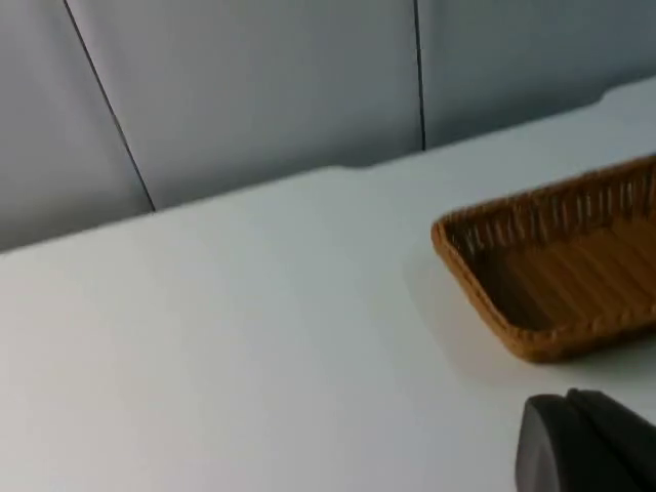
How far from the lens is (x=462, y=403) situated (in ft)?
1.784

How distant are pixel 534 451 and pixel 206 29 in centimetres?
73.4

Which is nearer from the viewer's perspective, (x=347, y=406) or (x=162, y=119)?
(x=347, y=406)

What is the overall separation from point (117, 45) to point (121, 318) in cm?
31.8

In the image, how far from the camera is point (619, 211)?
2.216 ft

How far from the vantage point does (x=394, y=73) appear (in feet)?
2.771

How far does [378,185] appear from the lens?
840 mm

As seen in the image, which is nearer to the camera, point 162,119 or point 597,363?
point 597,363

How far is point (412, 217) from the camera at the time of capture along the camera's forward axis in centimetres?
77.0

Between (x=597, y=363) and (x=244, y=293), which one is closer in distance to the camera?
(x=597, y=363)

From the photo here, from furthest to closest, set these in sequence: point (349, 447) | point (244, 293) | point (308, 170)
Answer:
point (308, 170) → point (244, 293) → point (349, 447)

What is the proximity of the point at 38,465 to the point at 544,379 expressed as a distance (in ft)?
1.492

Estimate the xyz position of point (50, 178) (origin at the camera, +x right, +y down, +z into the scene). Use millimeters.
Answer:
(-368, -103, 829)

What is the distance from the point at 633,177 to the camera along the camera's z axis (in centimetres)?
65.9

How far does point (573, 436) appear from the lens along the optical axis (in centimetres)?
9.8

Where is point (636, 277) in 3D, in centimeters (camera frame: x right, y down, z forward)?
(29.6, 1.9, 61.8)

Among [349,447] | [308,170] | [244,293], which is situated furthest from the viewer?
[308,170]

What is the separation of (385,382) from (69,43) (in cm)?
52.6

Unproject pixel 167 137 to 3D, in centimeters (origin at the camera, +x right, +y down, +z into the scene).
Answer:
(-21.6, -15.7, 82.9)

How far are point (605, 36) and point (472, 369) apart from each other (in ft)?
1.877

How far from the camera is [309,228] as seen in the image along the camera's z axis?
2.594 feet

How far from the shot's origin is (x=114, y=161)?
83.4cm

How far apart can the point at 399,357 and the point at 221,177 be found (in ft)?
1.375
